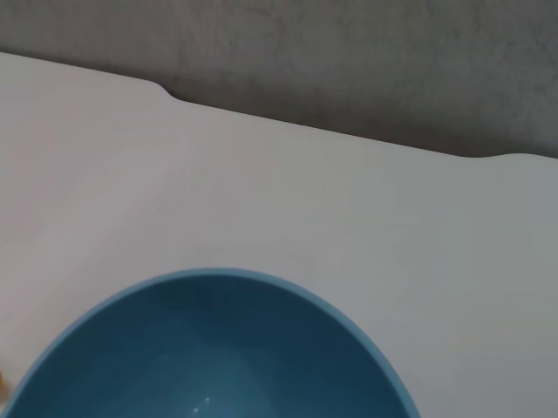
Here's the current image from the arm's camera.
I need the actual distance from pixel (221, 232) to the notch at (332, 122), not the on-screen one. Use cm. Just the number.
21.8
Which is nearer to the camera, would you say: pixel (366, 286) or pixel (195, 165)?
pixel (366, 286)
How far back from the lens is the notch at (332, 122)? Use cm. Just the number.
57.4
